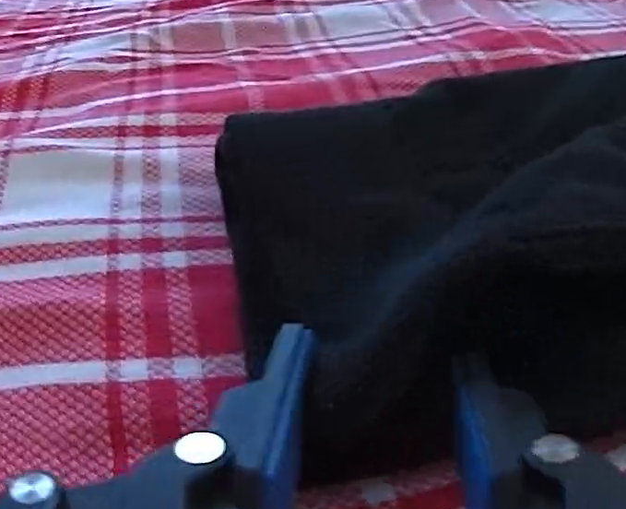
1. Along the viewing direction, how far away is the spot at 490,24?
32.8 cm
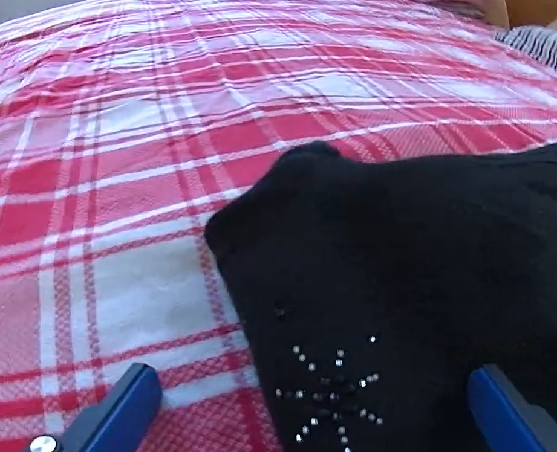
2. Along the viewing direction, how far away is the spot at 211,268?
14.4 cm
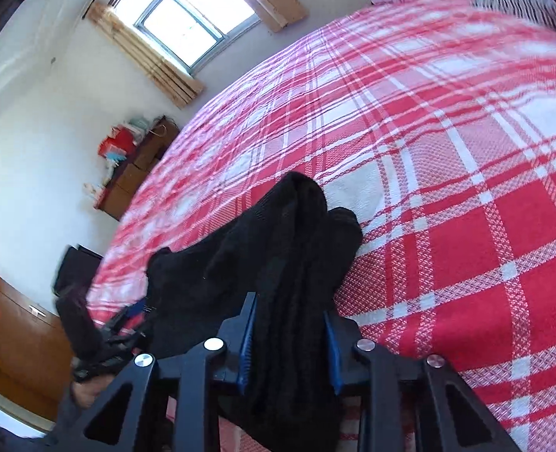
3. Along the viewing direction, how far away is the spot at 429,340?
7.1 cm
